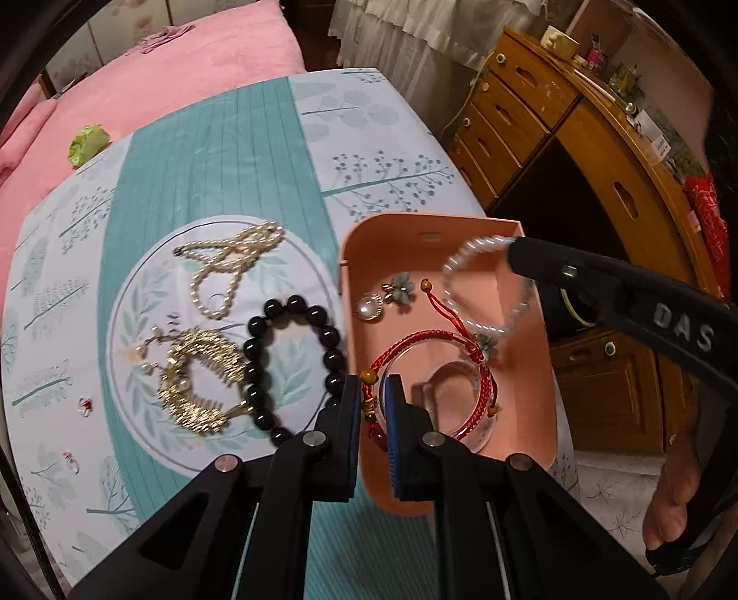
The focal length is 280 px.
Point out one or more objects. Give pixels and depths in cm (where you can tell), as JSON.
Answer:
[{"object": "gold comb", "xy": [199, 369], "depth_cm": 17.1}, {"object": "flower earring", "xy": [401, 286], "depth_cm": 19.3}, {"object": "black bead bracelet", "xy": [295, 309]}, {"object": "wooden dresser", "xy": [577, 153], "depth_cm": 44.8}, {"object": "pearl necklace", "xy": [231, 263]}, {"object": "clear bangle", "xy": [480, 429]}]

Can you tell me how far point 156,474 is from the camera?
0.469ft

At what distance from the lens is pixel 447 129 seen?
90.9 centimetres

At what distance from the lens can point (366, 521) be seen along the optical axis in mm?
156

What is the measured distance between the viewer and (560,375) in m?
0.700

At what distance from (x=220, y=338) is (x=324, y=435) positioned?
13.2cm

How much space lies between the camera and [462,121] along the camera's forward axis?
80.9 centimetres

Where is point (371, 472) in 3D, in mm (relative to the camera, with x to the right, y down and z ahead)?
(2, 82, 131)

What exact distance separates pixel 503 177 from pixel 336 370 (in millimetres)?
847

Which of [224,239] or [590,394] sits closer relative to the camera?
[224,239]

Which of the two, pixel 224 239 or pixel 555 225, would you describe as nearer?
pixel 224 239

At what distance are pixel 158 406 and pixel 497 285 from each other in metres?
0.279

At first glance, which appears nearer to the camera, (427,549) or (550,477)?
(550,477)

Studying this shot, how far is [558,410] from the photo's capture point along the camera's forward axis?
7.65 inches

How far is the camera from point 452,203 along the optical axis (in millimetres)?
234

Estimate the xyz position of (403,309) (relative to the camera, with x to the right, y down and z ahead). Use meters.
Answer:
(0.026, -0.003, 0.198)

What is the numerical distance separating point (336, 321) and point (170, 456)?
162mm

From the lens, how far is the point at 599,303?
0.226ft
